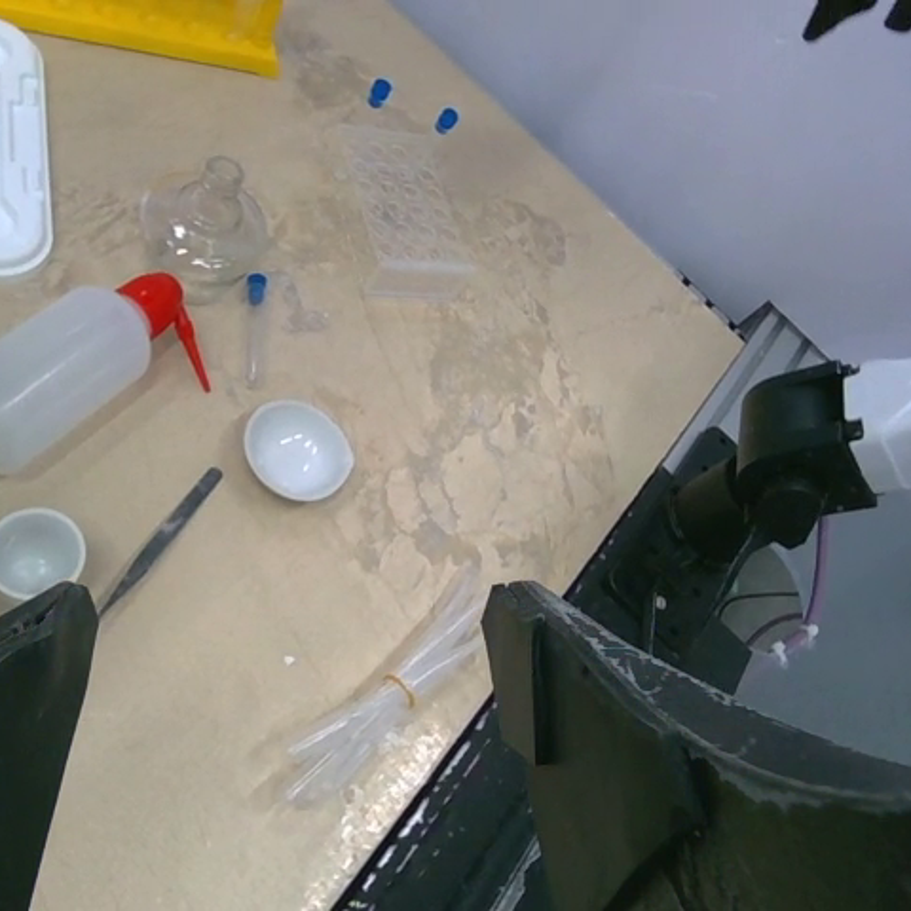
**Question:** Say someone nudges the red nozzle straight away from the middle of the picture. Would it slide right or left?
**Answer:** Left.

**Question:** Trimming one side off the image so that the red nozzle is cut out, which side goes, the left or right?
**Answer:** Left.

